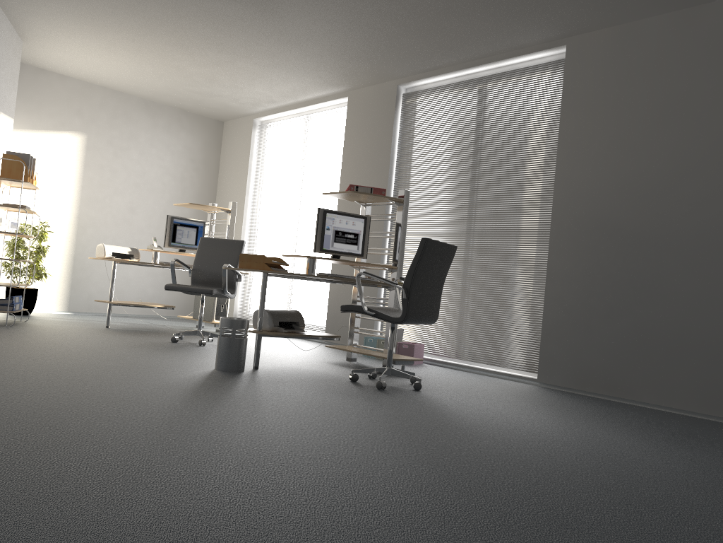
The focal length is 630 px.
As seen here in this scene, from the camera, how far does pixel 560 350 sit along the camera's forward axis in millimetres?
5174

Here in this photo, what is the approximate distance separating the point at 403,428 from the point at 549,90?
147 inches

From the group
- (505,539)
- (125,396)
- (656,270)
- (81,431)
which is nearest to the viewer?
(505,539)

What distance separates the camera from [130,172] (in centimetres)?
851

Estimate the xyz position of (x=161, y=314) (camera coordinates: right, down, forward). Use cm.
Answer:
(-285, 62, 890)

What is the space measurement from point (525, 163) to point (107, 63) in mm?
4937

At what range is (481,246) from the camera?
593 centimetres

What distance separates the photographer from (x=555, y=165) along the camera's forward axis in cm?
544

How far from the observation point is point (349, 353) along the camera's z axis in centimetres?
575

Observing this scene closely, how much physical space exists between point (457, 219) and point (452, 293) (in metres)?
0.73

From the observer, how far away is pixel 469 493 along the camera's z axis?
212cm

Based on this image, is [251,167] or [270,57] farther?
[251,167]

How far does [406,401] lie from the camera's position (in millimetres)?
3865

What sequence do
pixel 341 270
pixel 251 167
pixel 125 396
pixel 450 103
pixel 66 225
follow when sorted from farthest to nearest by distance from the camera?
pixel 251 167
pixel 66 225
pixel 341 270
pixel 450 103
pixel 125 396

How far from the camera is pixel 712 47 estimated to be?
454 centimetres

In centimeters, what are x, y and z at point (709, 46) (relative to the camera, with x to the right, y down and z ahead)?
(253, -163, 455)

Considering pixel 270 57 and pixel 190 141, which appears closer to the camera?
pixel 270 57

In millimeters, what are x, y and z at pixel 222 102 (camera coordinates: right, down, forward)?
(-1872, -2270, 8406)

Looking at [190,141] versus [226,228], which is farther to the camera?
[190,141]

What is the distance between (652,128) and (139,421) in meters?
4.19

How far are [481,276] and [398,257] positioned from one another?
954 millimetres

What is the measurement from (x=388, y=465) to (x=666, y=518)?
957mm

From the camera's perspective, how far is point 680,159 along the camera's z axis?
4625 millimetres
